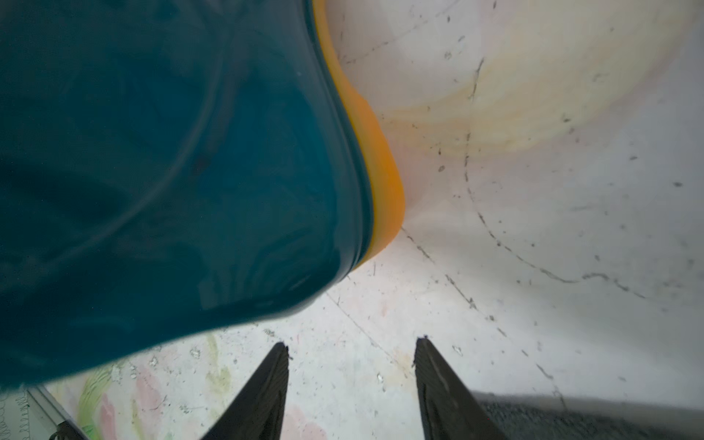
Input: Calculate the distance from pixel [593, 264] to pixel [506, 364]. I need it in cm. Roughly is fine.
Output: 6
Input: Between pixel [630, 336] and pixel [595, 238], what's the distance, in cm? Roughly is fine.
Output: 4
Input: Find the depth of pixel [595, 238]. I need it in cm. Roughly is fine.
Output: 11
Input: How far is pixel [497, 263] to pixel [468, 287], in cm? Roughly is fine.
Output: 2
Input: What's the camera depth reading for pixel [630, 336], in cm? Roughly is fine.
Output: 11
Input: Camera-to-pixel [593, 264] range, in cm? Roughly is fine.
Output: 11
